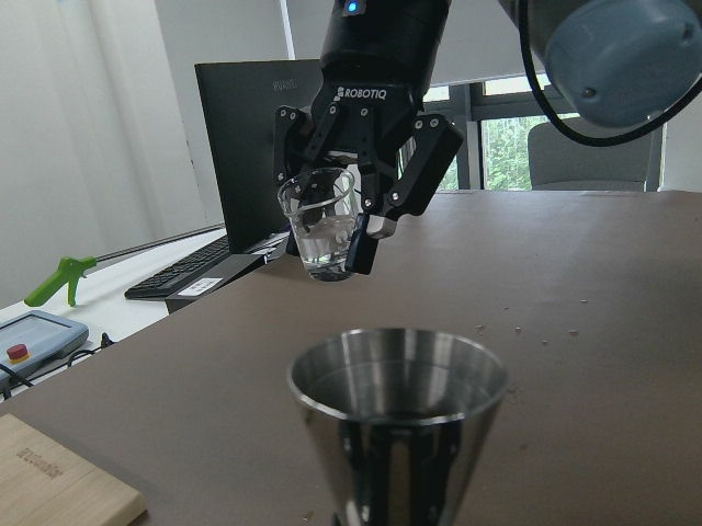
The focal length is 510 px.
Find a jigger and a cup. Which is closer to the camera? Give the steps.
Jigger: at (398, 402), depth ≈ 19.3 cm
Cup: at (318, 199), depth ≈ 32.2 cm
Comparison: 19.3 < 32.2
Answer: jigger
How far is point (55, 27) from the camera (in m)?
2.305
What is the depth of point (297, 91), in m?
1.094
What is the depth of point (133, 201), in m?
2.523
